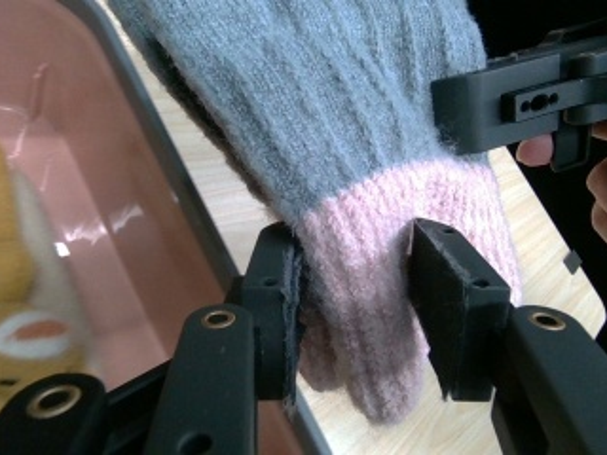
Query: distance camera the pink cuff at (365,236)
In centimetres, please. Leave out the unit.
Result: 8.9
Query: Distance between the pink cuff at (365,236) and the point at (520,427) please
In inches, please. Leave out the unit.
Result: 1.8
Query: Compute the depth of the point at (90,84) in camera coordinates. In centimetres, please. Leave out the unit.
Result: 20.0
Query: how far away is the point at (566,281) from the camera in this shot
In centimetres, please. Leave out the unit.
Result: 50.2
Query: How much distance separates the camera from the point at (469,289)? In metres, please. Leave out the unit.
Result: 0.068
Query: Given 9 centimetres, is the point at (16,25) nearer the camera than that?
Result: no
